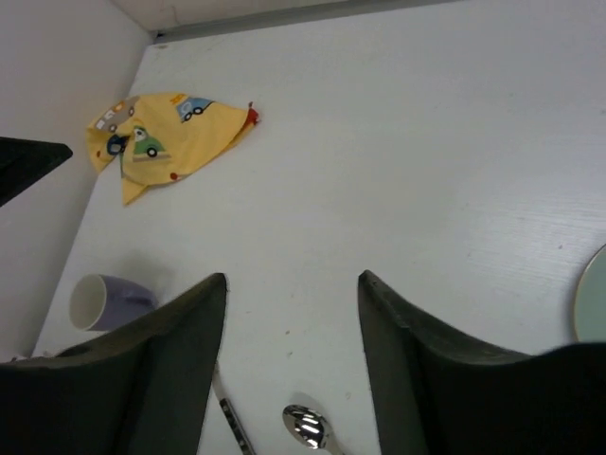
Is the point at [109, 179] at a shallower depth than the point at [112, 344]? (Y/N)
N

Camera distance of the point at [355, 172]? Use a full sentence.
The range from the camera to the point at [355, 172] is 504 millimetres.

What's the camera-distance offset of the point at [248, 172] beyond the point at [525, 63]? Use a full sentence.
Taking the point at [525, 63] as the reference, the point at [248, 172] is farther away by 146 millimetres.

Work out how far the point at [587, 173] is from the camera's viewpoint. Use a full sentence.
The camera depth at the point at [587, 173] is 383 millimetres.

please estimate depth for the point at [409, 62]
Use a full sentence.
The point at [409, 62] lies at roughly 514 millimetres from the camera.

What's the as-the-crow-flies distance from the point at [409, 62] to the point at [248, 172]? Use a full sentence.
In the real scene, the point at [409, 62] and the point at [248, 172] are separated by 283 millimetres, point to point.

